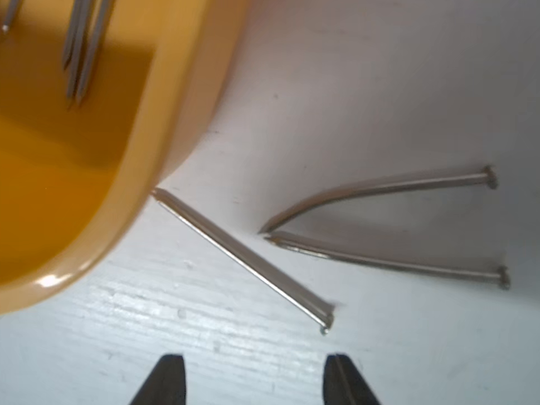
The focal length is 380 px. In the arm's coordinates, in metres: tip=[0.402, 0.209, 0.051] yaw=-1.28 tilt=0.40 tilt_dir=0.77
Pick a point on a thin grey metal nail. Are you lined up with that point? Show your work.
Thin grey metal nail: pixel (301, 297)
Going straight down, the gripper lands at: (274, 300)
Offset right in the picture ≈ 0.010 m
Offset up in the picture ≈ 0.002 m
Picture right, in the arm's axes = (cos(yaw), sin(yaw)) = (cos(-1.28), sin(-1.28)) = (0.287, -0.958)
Picture up, in the arm's axes = (-sin(yaw), cos(yaw)) = (0.958, 0.287)
Move = offset right × picture right + offset up × picture up = 0.010 × (0.287, -0.958) + 0.002 × (0.958, 0.287) = (0.005, -0.009) m
New position = tip + move = (0.402, 0.209) + (0.005, -0.009) = (0.407, 0.200) m
Length of the move = √(0.005² + (-0.009)²) = 0.010 m
Lined up (within 0.02 m)? 0.010 < 0.02, so yes
